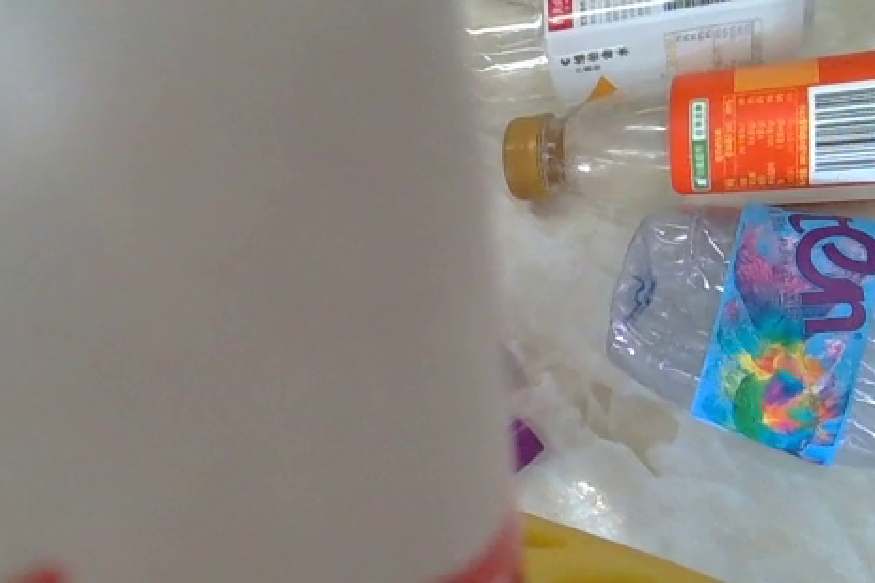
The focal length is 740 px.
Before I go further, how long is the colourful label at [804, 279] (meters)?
Somewhere around 0.086 m.

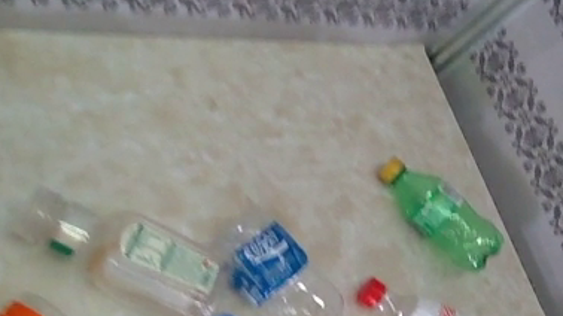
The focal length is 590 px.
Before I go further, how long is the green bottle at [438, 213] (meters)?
Somewhere around 0.157 m.

